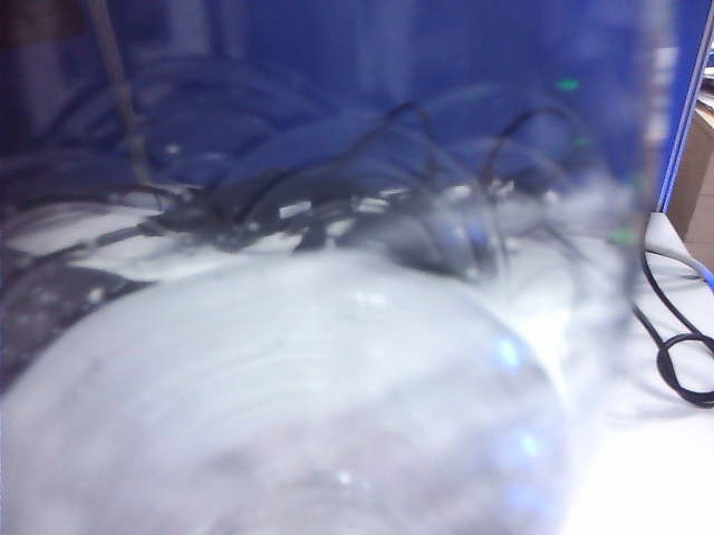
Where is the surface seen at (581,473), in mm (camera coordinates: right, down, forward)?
(103, 98, 243)

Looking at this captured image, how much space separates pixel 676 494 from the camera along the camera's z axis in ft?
0.766

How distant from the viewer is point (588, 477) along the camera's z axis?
242 millimetres

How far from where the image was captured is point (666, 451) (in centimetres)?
25.3

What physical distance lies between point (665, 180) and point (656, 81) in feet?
0.262

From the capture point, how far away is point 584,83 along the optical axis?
407 mm

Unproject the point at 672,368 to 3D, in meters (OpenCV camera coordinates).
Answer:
(0.172, 0.056, 0.286)

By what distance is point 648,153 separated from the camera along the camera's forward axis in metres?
0.416

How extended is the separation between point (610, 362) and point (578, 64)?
240 millimetres

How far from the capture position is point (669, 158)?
413 millimetres

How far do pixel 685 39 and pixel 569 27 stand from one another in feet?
0.272

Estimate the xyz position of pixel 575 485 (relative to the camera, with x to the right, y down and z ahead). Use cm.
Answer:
(9.7, 10.1, 23.7)

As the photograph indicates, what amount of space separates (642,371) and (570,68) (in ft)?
0.802

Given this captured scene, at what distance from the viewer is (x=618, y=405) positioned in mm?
278

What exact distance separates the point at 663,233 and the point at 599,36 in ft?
0.532

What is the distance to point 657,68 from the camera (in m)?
0.388

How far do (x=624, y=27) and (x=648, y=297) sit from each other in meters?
0.203

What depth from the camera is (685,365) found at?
30.3 centimetres
